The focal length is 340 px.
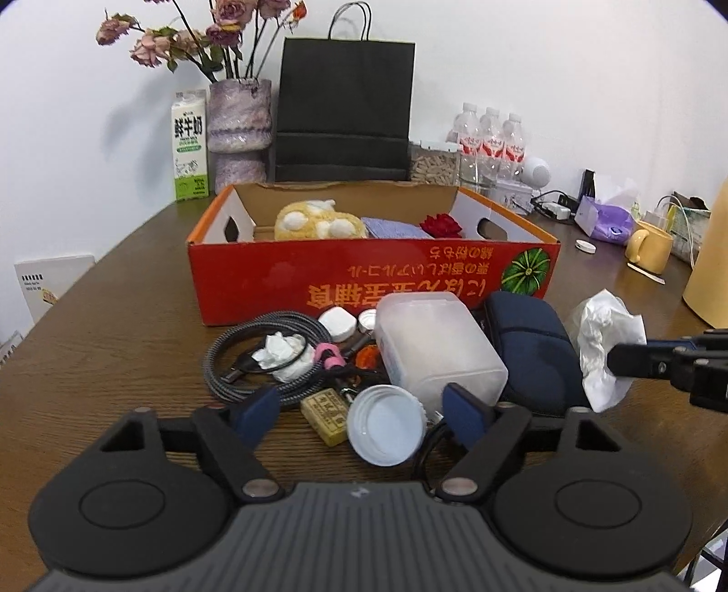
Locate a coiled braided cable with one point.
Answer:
[255, 351]

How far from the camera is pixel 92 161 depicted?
615 mm

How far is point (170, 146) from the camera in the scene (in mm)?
644

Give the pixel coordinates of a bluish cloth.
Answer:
[396,228]

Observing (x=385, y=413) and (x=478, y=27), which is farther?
(x=478, y=27)

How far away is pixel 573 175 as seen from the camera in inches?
30.26

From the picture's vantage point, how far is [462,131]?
671 millimetres

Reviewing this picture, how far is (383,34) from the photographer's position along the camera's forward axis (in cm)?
57.0

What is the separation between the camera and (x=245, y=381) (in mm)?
209

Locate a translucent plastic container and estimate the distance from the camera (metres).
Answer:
(437, 346), 0.194 metres

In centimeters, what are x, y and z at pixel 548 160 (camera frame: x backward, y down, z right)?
(-74.6, -38.4, 49.5)

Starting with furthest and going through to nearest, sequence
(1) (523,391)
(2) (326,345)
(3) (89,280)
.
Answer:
1. (3) (89,280)
2. (2) (326,345)
3. (1) (523,391)

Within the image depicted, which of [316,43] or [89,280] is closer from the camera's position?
[89,280]

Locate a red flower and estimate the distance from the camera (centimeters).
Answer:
[439,226], 42.8 centimeters

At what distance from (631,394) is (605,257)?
0.396 metres

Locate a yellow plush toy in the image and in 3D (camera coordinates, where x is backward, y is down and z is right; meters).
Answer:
(314, 221), at (-0.345, -0.086, -0.049)

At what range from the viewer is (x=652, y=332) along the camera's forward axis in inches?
11.49

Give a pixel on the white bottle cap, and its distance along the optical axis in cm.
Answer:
(387, 424), 16.0 cm

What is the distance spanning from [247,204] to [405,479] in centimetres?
38.6

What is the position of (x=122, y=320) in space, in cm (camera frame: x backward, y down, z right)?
(-25.5, 1.4, -21.8)

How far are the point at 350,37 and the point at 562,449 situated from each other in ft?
2.604

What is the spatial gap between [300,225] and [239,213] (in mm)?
101

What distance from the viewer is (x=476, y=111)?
674 millimetres
